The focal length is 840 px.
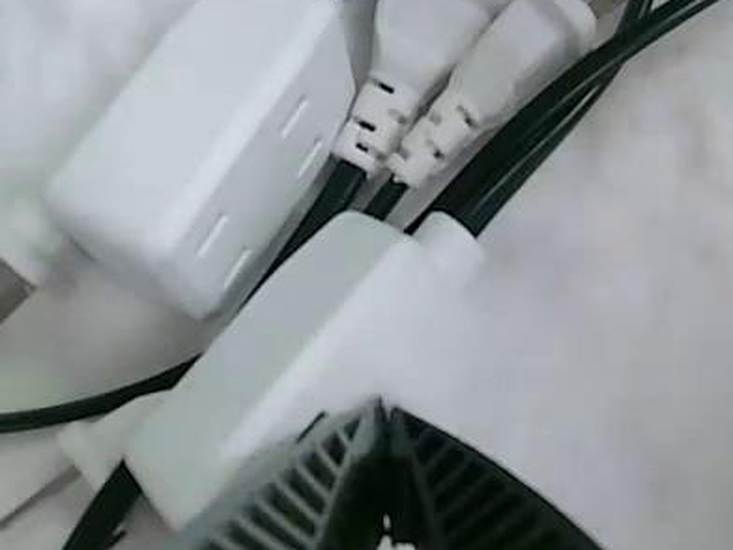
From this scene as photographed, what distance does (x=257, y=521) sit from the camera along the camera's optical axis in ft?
0.33

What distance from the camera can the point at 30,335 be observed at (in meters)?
0.15

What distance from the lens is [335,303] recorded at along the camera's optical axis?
0.11 meters

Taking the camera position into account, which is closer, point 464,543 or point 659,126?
point 464,543

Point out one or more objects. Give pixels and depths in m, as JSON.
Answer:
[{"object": "white plugs", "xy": [453, 32], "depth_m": 0.135}]

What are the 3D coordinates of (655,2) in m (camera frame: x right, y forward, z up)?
(0.050, 0.144, 0.047)

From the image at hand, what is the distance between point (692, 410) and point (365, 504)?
56mm

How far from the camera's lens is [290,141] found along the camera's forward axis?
0.13 metres

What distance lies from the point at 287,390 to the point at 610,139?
7.1cm

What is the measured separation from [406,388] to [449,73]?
0.05m

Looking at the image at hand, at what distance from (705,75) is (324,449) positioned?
0.09 metres

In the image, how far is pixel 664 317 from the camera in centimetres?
13.5

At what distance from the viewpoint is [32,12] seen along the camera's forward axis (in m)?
0.16

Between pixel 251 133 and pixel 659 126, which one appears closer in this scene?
pixel 251 133

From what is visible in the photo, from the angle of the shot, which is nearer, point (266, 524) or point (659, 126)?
point (266, 524)

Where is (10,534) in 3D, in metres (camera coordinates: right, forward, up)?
(-0.058, 0.144, -0.043)

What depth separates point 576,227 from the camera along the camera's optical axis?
139mm

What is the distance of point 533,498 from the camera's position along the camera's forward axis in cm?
10.2
